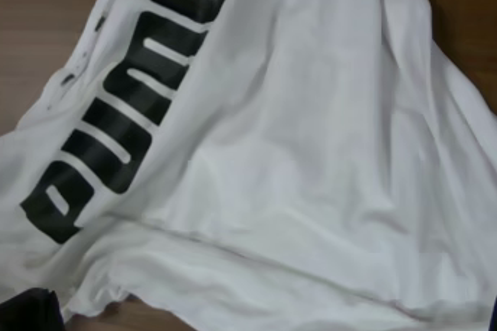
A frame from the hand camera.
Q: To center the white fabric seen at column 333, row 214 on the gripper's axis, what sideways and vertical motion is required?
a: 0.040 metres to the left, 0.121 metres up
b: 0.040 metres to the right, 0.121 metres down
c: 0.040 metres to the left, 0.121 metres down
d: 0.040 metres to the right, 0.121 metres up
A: b
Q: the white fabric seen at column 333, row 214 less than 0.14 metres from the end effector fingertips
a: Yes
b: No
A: b
